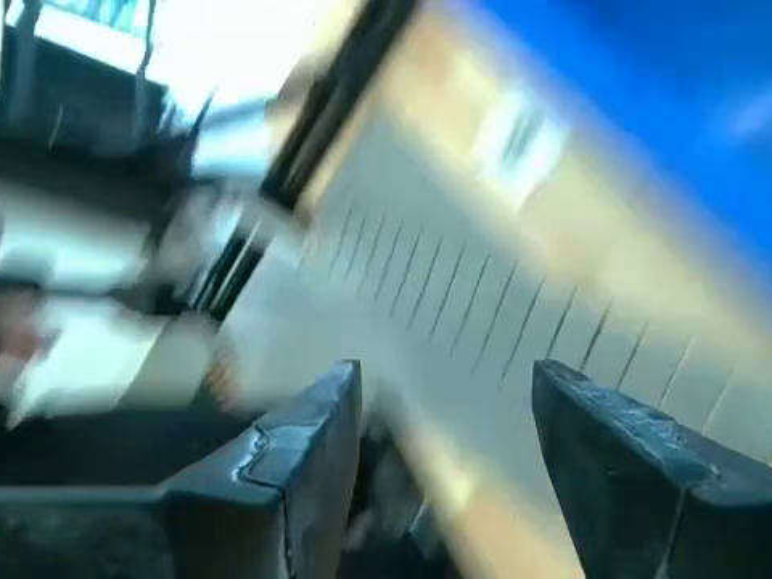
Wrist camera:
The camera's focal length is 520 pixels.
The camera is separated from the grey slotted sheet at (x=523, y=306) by 19 inches.
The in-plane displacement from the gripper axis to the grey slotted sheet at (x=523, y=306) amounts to 4 inches right and 5 inches down.
